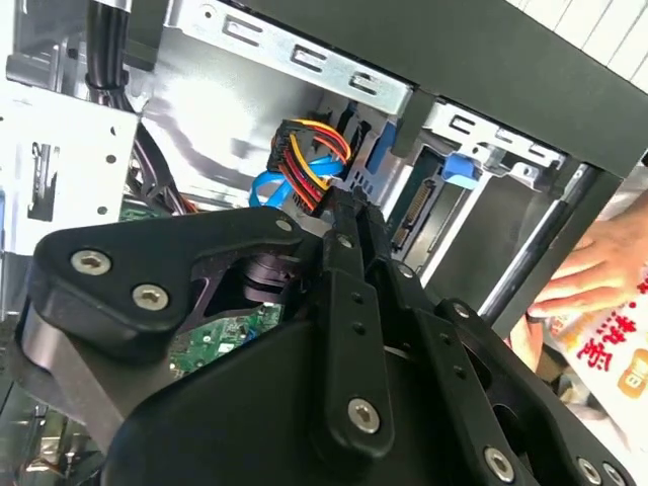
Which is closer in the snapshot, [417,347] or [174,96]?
[417,347]

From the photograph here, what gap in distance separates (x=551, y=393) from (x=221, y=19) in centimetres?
13.5

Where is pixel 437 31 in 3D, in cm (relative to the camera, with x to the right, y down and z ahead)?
(3.9, -7.1, 13.4)

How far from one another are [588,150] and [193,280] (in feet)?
0.599

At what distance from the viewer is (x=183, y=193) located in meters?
0.318

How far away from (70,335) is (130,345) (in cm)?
1.0

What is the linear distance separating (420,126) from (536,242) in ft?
0.345

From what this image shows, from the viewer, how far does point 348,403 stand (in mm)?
63

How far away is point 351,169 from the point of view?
23.8cm

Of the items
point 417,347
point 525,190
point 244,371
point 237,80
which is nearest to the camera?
point 244,371

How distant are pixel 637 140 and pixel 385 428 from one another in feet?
0.663

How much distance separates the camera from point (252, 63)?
282mm

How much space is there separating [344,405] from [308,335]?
2.3 centimetres

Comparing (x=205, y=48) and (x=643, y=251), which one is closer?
(x=205, y=48)

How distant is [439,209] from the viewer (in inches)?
7.88

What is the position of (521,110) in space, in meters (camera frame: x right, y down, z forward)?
(0.081, -0.053, 0.161)

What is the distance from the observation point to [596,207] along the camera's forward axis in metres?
0.202

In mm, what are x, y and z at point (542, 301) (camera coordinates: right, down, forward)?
(242, 66, 438)

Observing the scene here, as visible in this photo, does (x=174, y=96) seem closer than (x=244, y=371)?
No

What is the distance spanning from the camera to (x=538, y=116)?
0.540 ft

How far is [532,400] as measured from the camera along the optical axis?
0.093 metres

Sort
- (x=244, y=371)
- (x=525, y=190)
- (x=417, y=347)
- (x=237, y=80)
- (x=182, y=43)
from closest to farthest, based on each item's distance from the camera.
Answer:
(x=244, y=371) < (x=417, y=347) < (x=525, y=190) < (x=182, y=43) < (x=237, y=80)

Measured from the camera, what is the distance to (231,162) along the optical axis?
316 mm
